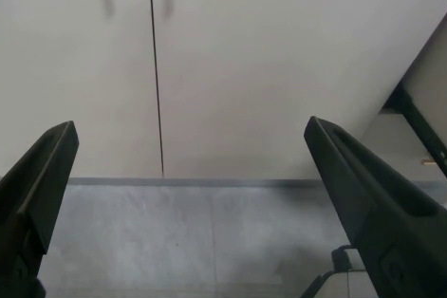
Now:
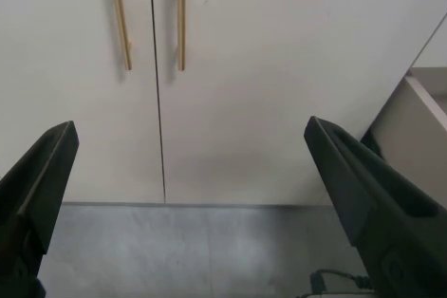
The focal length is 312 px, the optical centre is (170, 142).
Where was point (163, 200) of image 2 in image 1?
[161, 175]
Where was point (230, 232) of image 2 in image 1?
[235, 211]
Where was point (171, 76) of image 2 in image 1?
[168, 7]
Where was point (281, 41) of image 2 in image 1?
out of view
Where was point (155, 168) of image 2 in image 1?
[151, 132]
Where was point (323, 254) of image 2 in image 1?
[339, 235]
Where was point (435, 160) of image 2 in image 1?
out of view
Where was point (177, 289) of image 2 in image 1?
[177, 274]
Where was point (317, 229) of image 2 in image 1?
[331, 208]
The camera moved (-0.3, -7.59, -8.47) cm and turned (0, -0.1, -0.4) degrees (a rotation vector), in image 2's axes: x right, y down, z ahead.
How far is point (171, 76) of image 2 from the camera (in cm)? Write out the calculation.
Same point in image 1: (168, 7)
Lens distortion: small
Without the rotation = (168, 7) rotated by (0, 0.1, 0.4) degrees = (169, 7)
Disparity in y = 7 − 76 = -69 px
Pixels from centre = 7 − 142 = -135 px
Depth = (focal length × move down − pixels from centre × move ahead) / disparity = (312 × (-7.59) − (-135) × (-8.47)) / (-69) = (-2368.08 − 1143.45) / (-69) = -3511.53 / (-69) = 50.9 cm
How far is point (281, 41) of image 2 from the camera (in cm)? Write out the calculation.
Same point in image 1: out of view, so can't triangulate
Depth ≈ 46.4 cm
